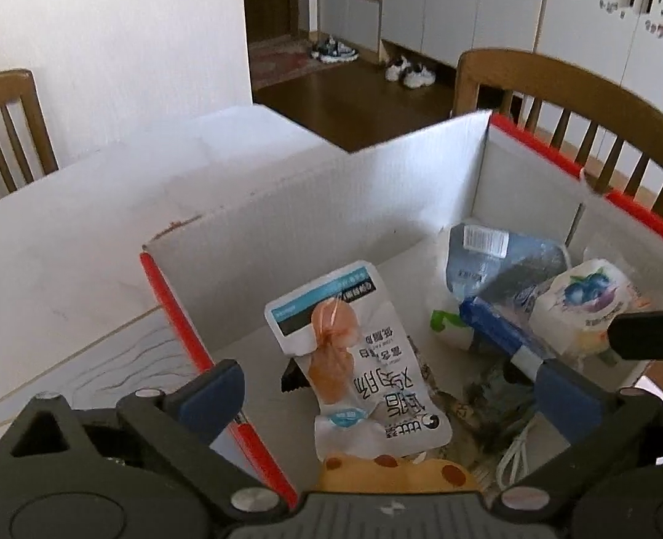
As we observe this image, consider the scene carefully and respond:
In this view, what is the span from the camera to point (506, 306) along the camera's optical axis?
29.0 centimetres

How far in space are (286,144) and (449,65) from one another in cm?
207.0

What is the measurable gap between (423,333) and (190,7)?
1112 millimetres

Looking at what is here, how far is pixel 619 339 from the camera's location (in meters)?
0.152

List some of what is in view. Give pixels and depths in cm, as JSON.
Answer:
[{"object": "yellow plush", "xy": [395, 471], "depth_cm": 18.7}, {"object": "chicken snack packet", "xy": [358, 367], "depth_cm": 23.7}, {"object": "white bench", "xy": [57, 263], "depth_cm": 39.1}]

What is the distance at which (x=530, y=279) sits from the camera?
0.969 ft

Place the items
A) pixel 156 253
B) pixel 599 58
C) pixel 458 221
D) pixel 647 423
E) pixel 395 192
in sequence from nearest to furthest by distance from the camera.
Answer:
pixel 647 423, pixel 156 253, pixel 395 192, pixel 458 221, pixel 599 58

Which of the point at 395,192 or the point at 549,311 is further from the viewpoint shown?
the point at 395,192

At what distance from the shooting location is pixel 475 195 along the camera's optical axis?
0.394 m

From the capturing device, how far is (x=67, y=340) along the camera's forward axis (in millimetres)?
329

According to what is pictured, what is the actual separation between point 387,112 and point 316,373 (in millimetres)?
2116

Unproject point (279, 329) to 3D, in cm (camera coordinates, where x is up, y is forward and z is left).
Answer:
(-3.2, 25.0, 2.9)

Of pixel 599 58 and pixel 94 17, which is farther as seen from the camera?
pixel 599 58

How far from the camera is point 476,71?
71.7cm

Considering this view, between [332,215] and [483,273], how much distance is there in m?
0.109

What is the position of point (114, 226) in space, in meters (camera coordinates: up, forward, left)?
(0.040, 0.422, 0.217)

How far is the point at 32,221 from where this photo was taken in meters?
0.436

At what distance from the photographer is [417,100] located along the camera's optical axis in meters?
2.250
